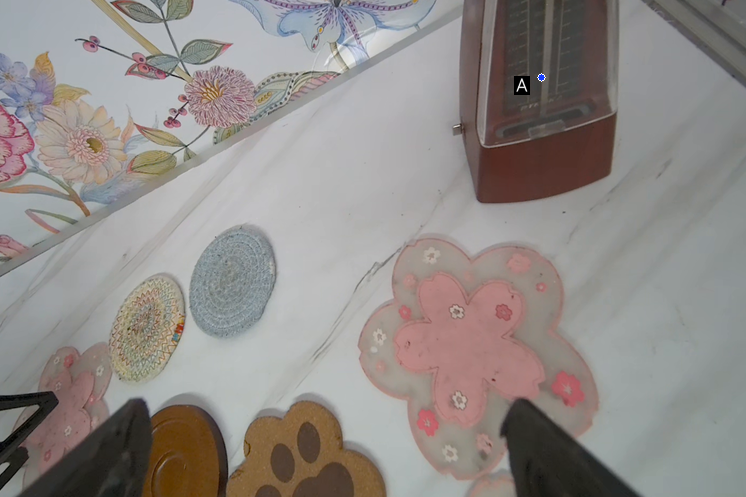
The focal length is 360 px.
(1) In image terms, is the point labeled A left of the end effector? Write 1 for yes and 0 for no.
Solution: 0
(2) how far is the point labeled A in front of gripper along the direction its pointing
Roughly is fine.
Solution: 16 centimeters
